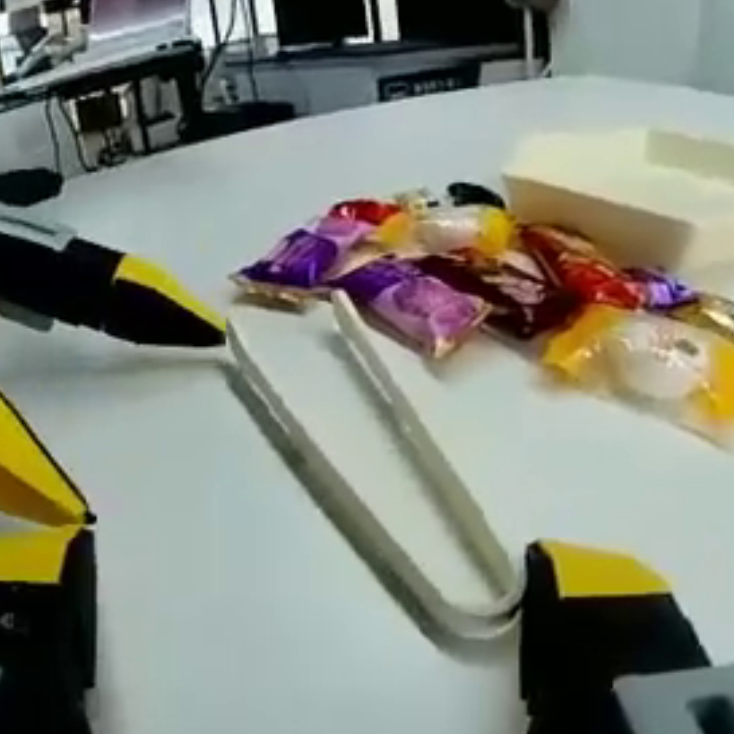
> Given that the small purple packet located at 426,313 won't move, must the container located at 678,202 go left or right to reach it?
Left
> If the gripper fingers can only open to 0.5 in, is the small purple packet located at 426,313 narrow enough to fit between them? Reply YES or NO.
NO
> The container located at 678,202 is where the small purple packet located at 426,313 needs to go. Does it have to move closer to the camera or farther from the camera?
Farther
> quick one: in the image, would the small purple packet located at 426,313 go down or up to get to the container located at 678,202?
Up
